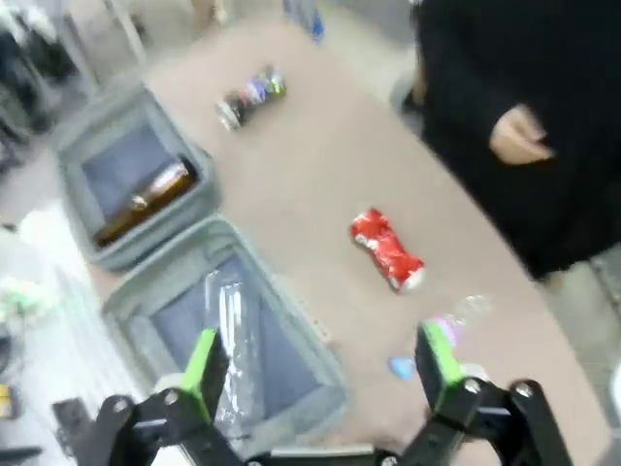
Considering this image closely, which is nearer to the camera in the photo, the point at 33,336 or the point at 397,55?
the point at 33,336

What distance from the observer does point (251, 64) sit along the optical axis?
0.670 meters

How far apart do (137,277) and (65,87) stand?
2204 millimetres

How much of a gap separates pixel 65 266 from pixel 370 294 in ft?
2.127

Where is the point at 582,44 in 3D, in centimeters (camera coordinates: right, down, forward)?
(32.9, -23.8, 28.6)

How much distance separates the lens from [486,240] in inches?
21.01

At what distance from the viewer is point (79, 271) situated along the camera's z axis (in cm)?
65.2

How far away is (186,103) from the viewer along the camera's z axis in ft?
2.081

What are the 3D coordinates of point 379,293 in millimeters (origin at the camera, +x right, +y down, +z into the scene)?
(101, 77, 504)

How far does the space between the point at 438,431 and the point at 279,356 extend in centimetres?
40.6

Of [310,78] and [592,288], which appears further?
[592,288]

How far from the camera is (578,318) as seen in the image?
1.308m

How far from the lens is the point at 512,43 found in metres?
0.369

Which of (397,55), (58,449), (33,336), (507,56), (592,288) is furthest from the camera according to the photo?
(397,55)

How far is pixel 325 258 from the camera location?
0.522 m

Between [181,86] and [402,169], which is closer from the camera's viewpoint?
[402,169]

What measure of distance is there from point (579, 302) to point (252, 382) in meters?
1.636

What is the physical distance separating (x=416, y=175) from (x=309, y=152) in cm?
18.6

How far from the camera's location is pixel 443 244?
531 millimetres

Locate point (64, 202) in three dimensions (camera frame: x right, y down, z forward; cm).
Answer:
(-39.1, -6.1, 46.7)

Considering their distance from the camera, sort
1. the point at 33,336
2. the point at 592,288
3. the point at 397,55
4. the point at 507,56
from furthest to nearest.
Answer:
the point at 397,55, the point at 592,288, the point at 33,336, the point at 507,56

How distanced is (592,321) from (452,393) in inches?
71.90

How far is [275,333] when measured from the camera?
476 mm
